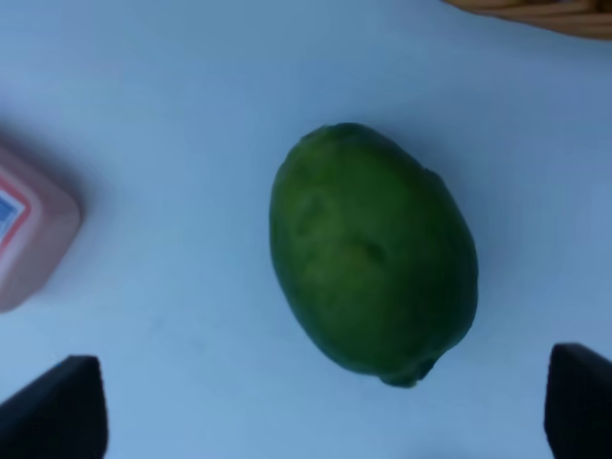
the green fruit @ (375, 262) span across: 7.9 centimeters
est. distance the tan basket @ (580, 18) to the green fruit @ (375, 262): 9.2 centimeters
